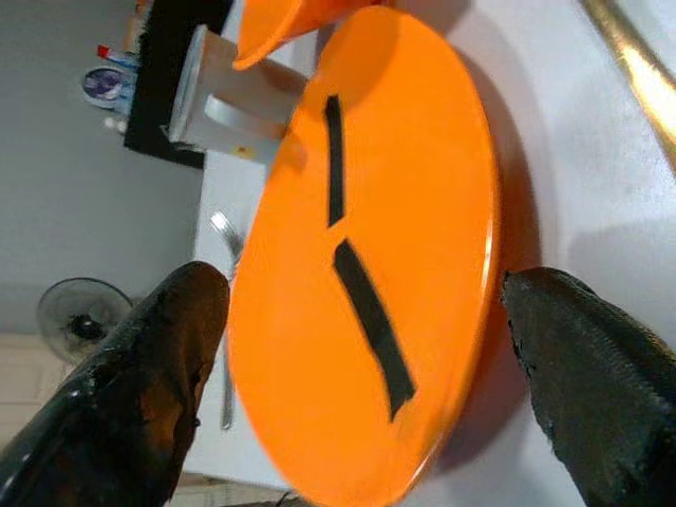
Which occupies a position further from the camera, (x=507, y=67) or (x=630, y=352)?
(x=507, y=67)

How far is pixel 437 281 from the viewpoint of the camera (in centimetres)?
15.1

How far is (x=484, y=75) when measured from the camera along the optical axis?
6.18 inches

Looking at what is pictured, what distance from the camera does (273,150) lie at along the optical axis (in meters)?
0.322

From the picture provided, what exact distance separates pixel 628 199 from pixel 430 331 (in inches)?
2.84

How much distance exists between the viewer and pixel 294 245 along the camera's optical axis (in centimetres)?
27.2

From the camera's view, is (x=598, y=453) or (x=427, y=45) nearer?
(x=598, y=453)

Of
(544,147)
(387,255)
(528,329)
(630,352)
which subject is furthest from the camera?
(387,255)

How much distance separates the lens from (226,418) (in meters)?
0.321

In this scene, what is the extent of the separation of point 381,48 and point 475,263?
12.7 cm

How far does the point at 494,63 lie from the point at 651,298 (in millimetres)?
96

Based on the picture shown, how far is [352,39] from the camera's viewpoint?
0.747ft

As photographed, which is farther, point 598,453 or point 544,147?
point 544,147

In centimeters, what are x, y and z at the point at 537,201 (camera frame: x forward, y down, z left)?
(12.8, -1.4, -5.9)

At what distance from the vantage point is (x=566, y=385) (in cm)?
7.6

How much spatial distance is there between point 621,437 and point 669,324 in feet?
0.157

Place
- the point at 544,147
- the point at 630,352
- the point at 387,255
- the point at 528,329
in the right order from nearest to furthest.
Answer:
the point at 630,352, the point at 528,329, the point at 544,147, the point at 387,255

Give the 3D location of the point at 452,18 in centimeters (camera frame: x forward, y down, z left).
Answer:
(18.1, -9.7, -4.8)

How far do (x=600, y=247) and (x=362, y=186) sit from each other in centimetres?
12.5

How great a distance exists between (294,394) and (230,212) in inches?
10.46

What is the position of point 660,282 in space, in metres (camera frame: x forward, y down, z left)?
(0.098, 0.008, -0.074)

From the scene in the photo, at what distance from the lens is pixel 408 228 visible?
0.176 meters

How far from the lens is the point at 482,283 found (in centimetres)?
12.1
